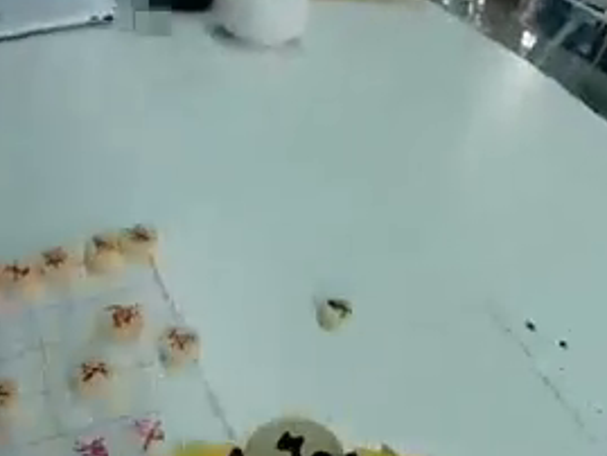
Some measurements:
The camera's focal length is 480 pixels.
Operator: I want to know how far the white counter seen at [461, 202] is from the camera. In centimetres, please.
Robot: 45.3 cm.
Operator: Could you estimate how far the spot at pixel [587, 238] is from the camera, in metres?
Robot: 0.458 m.
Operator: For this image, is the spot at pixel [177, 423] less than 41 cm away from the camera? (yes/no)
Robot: Yes.
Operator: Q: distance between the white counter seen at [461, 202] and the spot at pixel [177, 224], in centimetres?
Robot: 27.1 cm.
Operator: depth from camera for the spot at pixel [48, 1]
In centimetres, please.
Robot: 64.7 cm.
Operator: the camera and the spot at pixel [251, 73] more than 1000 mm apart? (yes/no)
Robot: No.
